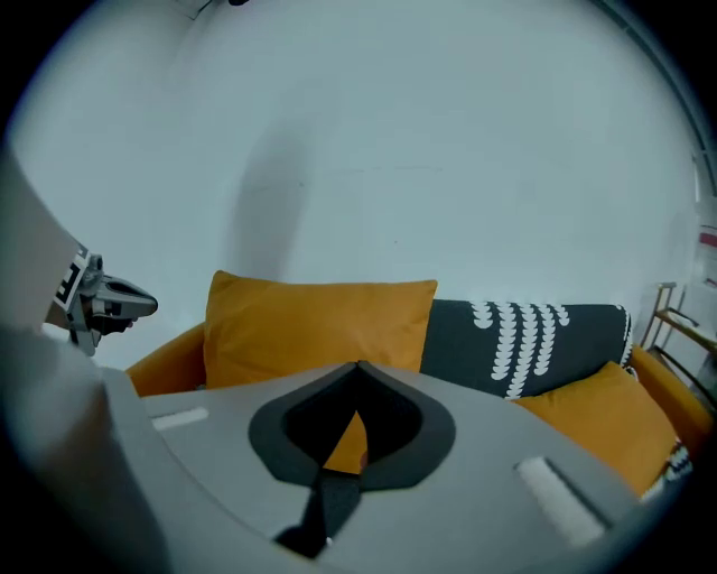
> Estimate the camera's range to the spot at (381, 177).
340 millimeters.
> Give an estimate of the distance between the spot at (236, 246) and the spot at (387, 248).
480 millimeters.
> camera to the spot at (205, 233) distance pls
509 millimeters.
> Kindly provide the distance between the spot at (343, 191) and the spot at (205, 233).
572 millimeters.
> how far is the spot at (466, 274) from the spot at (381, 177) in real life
293 millimeters.
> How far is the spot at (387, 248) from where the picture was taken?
384 millimeters.
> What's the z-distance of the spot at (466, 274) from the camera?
357 millimeters.
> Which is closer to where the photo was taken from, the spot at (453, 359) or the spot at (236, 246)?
The spot at (453, 359).
